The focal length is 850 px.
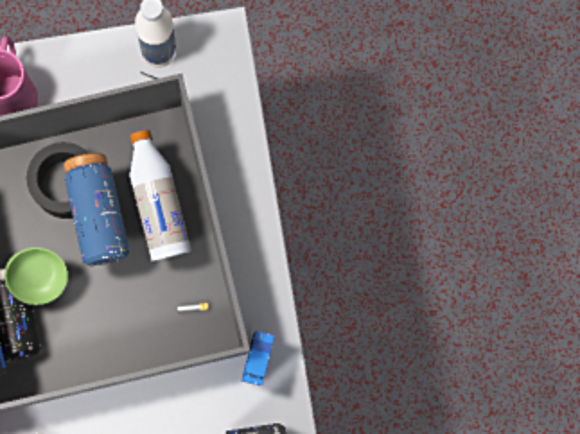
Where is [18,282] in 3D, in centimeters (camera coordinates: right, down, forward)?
(-38.9, 9.3, 118.3)

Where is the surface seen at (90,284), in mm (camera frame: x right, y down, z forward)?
(-299, 100, 1248)

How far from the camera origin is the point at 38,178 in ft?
4.064

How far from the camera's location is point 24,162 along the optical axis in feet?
4.188

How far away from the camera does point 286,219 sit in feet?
6.528

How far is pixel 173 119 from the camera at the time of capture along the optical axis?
4.299 ft

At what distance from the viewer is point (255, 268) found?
1.278 meters

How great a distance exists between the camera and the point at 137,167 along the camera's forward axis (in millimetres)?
1194

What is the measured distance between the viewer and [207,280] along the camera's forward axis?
4.148ft

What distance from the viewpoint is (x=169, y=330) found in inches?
48.98
